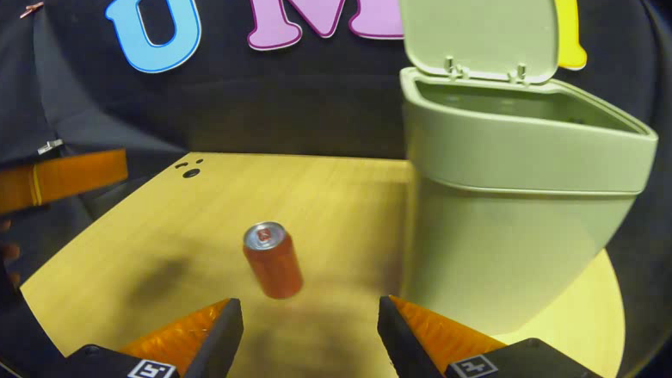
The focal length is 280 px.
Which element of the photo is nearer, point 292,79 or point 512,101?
point 512,101

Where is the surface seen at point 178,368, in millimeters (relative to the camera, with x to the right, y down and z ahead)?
(-53, 73, 66)

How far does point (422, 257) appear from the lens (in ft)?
0.681

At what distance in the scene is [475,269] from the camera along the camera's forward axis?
0.191 m

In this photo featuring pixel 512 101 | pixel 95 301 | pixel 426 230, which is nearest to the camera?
pixel 426 230

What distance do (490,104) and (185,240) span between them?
22.66 inches

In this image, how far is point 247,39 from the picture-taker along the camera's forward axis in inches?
18.11

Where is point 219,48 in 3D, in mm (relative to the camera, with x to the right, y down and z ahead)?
(-242, -347, 486)

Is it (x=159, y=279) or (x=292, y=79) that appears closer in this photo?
(x=159, y=279)

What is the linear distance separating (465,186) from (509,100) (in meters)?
0.220

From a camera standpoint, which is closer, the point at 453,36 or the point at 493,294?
the point at 493,294

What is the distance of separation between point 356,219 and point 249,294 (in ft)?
0.788

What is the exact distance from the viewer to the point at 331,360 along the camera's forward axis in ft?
0.890

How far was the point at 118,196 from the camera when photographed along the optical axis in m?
0.788

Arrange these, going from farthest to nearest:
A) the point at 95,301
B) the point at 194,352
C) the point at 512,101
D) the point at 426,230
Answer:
the point at 95,301
the point at 512,101
the point at 426,230
the point at 194,352

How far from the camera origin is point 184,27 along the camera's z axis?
0.436 meters

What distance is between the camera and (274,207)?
558mm

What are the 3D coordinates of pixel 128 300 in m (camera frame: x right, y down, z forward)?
(-0.352, 0.223, 0.340)

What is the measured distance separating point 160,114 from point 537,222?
90.9 centimetres

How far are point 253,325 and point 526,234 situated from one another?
0.340 meters

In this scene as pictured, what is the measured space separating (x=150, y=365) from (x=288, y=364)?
0.896 feet

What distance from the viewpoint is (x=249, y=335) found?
30.6 cm

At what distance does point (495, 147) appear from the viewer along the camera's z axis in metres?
0.130
